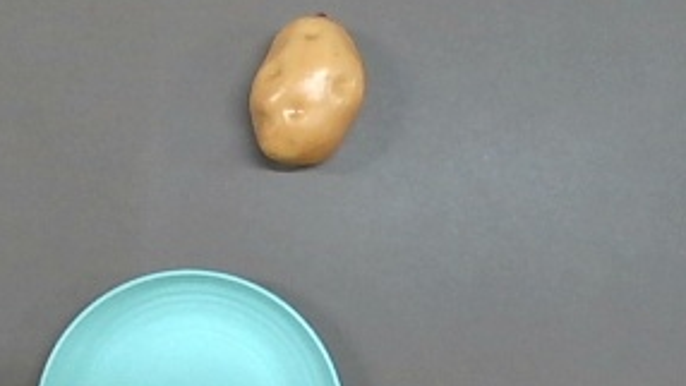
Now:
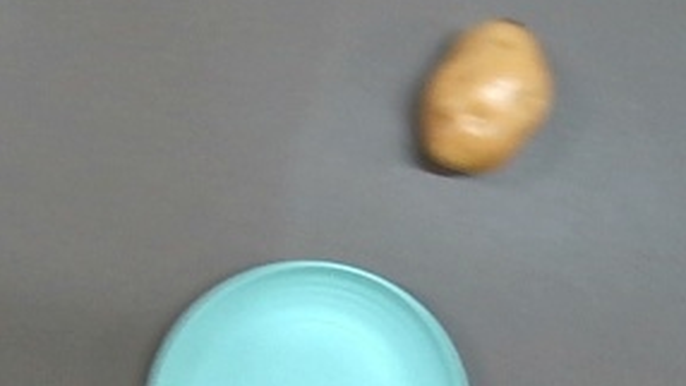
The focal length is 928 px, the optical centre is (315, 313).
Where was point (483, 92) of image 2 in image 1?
[297, 85]
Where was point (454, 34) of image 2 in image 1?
[272, 36]
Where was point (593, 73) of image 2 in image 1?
[412, 51]
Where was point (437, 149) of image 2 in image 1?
[269, 147]
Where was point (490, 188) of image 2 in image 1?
[332, 176]
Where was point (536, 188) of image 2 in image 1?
[375, 169]
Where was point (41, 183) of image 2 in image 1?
out of view
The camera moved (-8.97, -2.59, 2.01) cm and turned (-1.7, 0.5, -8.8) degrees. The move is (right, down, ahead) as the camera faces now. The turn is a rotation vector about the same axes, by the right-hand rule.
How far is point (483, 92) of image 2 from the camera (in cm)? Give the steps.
Same point in image 1: (297, 85)
Lens distortion: small
Corrected for the turn = (297, 85) rotated by (1.7, -0.5, 8.8) degrees = (326, 55)
Parallax in x = 326 − 483 = -157 px
Pixels from centre = 326 − 315 = 11 px
Depth = (focal length × move right − pixels from centre × move ahead) ÷ parallax = (928 × (-8.97) − 11 × 2.01) ÷ (-157) = (-8324.16 − 22.11) ÷ (-157) = -8346.27 ÷ (-157) = 53.2 cm
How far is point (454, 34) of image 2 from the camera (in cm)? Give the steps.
Same point in image 1: (272, 36)
Lens distortion: small
Corrected for the turn = (272, 36) rotated by (1.7, -0.5, 8.8) degrees = (309, 2)
Parallax in x = 309 − 454 = -145 px
Pixels from centre = 309 − 315 = -6 px
Depth = (focal length × move right − pixels from centre × move ahead) ÷ parallax = (928 × (-8.97) − (-6) × 2.01) ÷ (-145) = (-8324.16 − (-12.06)) ÷ (-145) = -8312.1 ÷ (-145) = 57.3 cm
